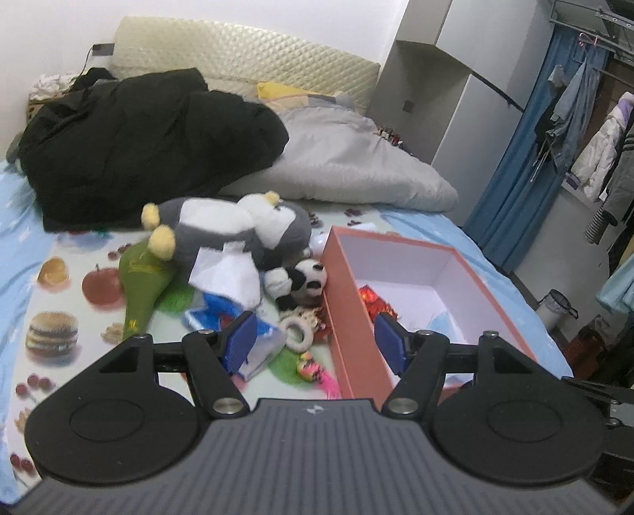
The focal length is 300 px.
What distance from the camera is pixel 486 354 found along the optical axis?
7.8 centimetres

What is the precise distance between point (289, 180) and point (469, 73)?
170.9cm

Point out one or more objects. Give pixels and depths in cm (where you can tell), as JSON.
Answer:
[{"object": "plush penguin", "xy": [237, 229], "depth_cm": 49.5}, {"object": "puffy black jacket", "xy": [138, 143], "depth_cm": 52.1}, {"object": "small black-and-white plush panda", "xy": [302, 281], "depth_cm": 50.2}, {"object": "crumpled white cloth", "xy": [230, 277], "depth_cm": 42.7}, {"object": "grey fleecy duvet", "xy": [349, 158]}]

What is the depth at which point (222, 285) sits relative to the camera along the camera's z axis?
410mm

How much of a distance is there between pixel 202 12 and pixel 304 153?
1515 mm

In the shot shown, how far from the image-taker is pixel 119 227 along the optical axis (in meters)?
0.521

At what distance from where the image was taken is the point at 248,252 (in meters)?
0.493

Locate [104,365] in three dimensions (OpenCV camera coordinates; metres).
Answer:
(-0.064, 0.035, 0.067)

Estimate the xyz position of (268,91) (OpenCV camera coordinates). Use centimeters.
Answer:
(-26.9, -89.5, 150.6)

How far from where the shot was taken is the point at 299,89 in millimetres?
1634

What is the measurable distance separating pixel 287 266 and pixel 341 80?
68.84 inches

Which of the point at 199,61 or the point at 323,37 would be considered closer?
the point at 199,61

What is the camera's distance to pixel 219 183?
24.09 inches

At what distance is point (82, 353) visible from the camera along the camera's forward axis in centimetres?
29.8

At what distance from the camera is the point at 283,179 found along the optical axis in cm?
72.1

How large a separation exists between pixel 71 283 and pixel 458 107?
2.175m

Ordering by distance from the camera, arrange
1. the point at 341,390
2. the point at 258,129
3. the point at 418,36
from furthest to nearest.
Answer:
the point at 418,36
the point at 258,129
the point at 341,390

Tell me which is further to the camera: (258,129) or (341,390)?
(258,129)
